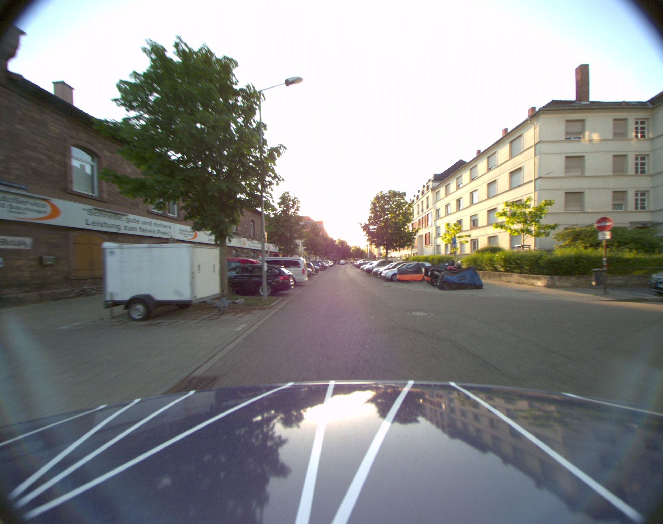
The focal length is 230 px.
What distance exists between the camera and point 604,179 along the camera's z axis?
19540 millimetres

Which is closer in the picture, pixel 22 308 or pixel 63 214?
pixel 22 308

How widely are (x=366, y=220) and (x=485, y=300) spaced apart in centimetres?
1648

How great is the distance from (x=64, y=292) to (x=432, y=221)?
44.2m

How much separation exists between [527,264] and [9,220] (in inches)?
858

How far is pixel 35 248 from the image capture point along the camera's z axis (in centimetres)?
842

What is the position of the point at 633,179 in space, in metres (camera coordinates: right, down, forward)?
(25.16, -7.13, 19.50)

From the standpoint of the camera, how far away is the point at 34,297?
27.3 feet

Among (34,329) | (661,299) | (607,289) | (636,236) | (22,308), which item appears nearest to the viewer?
(34,329)

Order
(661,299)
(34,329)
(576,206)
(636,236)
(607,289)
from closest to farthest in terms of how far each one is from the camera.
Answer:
(34,329)
(661,299)
(607,289)
(636,236)
(576,206)

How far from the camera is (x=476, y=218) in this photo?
29.0 m

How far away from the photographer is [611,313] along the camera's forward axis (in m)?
6.79

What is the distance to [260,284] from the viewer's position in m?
10.4

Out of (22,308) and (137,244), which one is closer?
(22,308)

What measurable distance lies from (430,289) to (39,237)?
17.3m

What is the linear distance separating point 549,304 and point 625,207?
21176mm

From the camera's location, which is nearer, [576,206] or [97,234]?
[97,234]

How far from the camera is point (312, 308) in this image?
8.59 m

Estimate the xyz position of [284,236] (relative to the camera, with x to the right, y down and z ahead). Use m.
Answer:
(-4.05, -2.39, 19.42)

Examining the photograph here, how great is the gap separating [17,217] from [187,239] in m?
8.19

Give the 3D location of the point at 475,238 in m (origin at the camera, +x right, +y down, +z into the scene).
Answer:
(17.80, -3.33, 29.12)

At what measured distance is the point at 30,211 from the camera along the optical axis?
321 inches

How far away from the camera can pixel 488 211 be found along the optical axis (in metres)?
26.5
